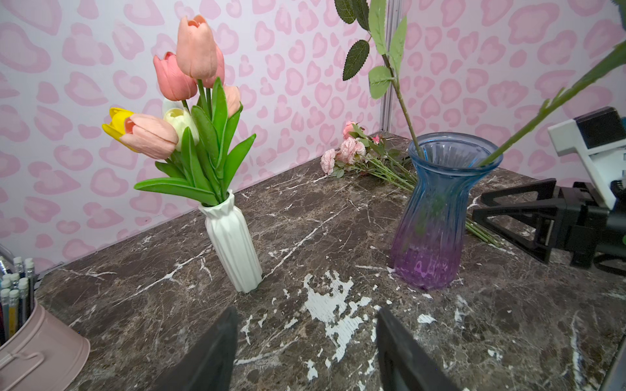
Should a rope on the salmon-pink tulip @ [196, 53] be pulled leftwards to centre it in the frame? no
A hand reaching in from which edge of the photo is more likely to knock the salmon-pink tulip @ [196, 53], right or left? left
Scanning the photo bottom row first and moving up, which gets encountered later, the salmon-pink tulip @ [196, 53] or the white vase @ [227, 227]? the salmon-pink tulip
